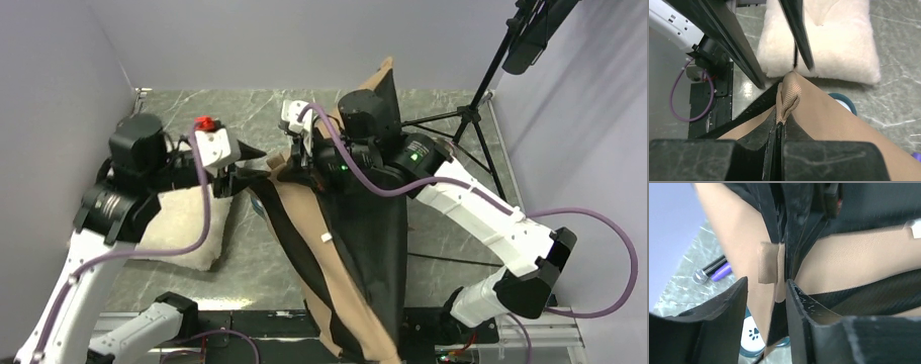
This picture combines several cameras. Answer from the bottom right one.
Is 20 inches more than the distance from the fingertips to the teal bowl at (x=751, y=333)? yes
